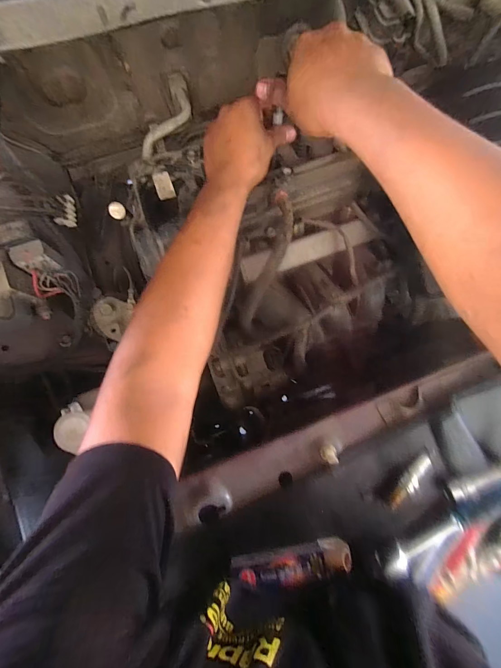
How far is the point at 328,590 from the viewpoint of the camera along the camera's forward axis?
30.1cm

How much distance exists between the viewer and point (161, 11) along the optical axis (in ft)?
0.966

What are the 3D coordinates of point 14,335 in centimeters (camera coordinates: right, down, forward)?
(-35.1, 0.2, 46.2)

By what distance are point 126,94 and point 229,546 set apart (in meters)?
0.704

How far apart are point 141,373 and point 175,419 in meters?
0.050

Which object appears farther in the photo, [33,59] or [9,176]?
[33,59]

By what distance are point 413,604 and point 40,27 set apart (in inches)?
25.29

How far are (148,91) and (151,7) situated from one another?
24.7 cm

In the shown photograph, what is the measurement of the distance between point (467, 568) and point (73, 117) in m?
0.835

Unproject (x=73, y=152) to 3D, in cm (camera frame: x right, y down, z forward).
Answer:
(-31.5, -32.2, 55.3)

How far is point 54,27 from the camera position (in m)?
0.290

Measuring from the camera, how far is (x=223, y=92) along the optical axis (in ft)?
1.736

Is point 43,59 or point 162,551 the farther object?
point 43,59

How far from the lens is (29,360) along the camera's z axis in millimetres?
482

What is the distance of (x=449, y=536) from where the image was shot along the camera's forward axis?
32.2 cm

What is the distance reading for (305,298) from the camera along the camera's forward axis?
0.442 meters

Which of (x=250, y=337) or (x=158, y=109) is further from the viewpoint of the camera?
(x=158, y=109)

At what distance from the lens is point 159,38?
455 mm

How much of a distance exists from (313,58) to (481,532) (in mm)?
482

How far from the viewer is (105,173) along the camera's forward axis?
586mm

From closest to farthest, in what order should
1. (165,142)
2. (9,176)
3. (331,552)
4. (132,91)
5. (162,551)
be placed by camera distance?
(162,551) < (331,552) < (9,176) < (132,91) < (165,142)

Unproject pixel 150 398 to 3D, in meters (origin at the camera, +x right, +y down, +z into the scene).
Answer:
(-0.085, 0.054, 0.264)

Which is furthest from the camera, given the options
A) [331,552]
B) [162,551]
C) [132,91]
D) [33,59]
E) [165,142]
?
[165,142]
